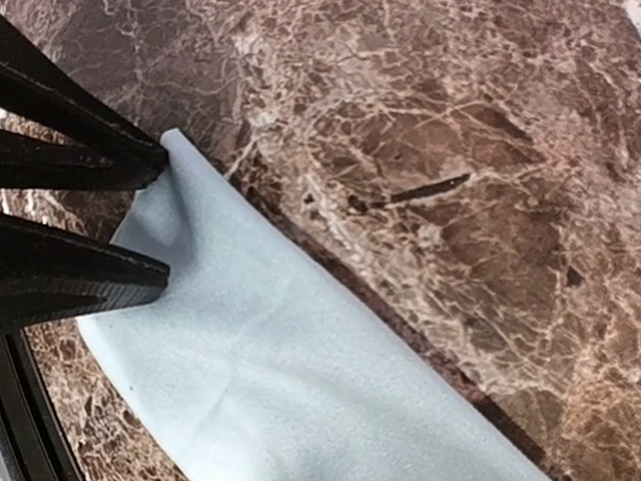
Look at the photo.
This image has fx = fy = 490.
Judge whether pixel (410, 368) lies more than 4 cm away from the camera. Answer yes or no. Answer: Yes
